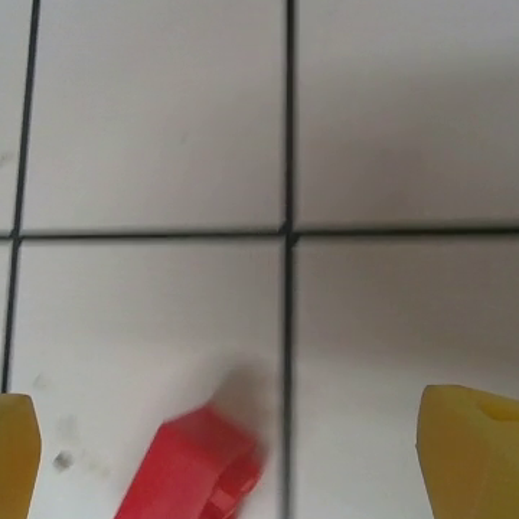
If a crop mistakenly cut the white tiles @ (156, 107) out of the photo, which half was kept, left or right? right
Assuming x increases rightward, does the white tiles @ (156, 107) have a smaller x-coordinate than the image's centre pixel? yes
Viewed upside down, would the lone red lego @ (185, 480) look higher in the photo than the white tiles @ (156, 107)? yes
